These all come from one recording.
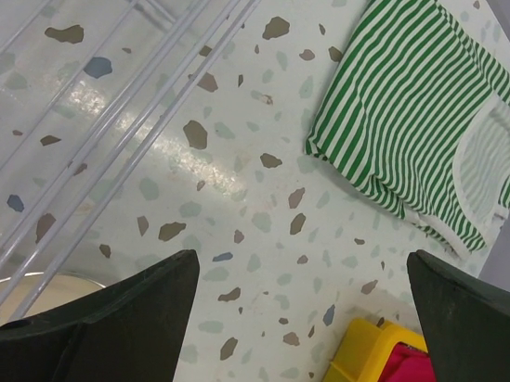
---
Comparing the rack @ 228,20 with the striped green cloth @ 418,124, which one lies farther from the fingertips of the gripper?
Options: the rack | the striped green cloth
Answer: the striped green cloth
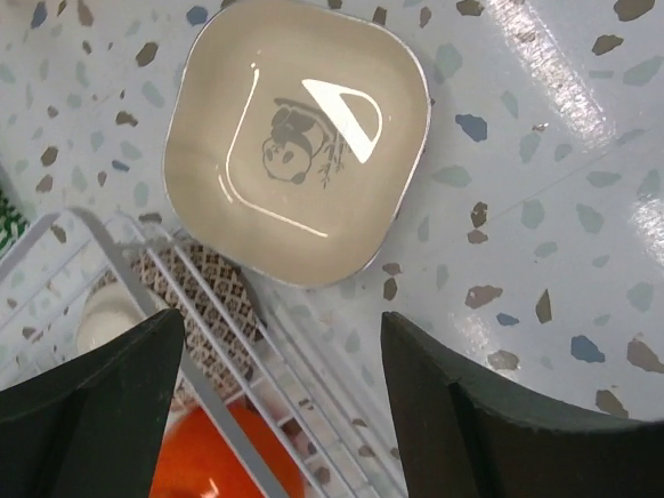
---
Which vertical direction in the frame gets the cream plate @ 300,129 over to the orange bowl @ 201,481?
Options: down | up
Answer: down
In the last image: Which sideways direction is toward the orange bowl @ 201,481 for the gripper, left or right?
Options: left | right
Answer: left
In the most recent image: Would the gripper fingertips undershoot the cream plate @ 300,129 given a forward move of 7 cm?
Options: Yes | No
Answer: Yes
